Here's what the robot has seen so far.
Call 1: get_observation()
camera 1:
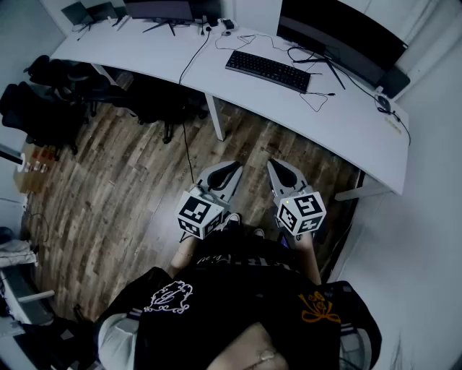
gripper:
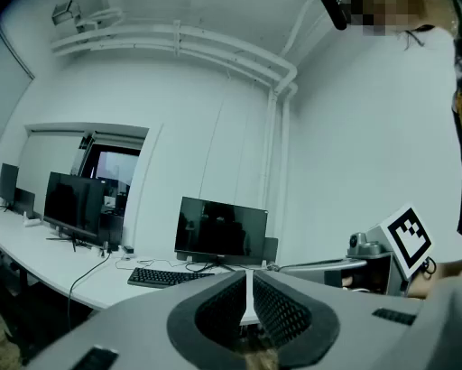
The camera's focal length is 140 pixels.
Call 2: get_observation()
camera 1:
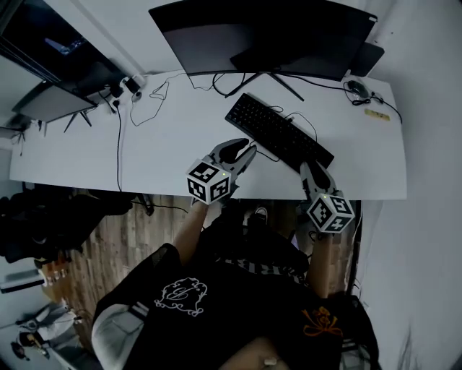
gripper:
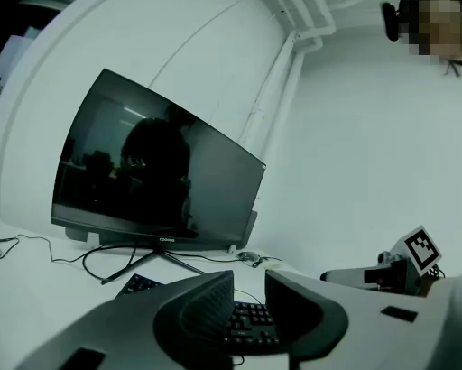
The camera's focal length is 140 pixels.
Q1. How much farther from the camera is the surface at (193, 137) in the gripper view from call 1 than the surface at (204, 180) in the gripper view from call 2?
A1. 2.7 feet

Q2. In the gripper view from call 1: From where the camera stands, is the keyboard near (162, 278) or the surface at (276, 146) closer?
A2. The keyboard near (162, 278)

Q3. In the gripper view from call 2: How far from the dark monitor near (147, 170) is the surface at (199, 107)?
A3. Roughly 1.5 feet

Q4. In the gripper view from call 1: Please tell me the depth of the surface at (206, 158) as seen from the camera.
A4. Roughly 4.0 feet

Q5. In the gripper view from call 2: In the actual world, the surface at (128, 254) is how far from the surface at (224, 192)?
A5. Roughly 1.3 feet

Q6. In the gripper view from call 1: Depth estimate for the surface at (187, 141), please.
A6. Roughly 4.0 feet

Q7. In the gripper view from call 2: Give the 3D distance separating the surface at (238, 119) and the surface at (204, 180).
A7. Roughly 1.7 feet

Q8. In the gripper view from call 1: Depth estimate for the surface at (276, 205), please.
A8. Roughly 4.1 feet

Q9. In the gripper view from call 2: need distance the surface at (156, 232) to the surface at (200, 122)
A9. Roughly 1.1 feet

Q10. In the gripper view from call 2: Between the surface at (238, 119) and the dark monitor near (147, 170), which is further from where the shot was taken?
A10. The surface at (238, 119)

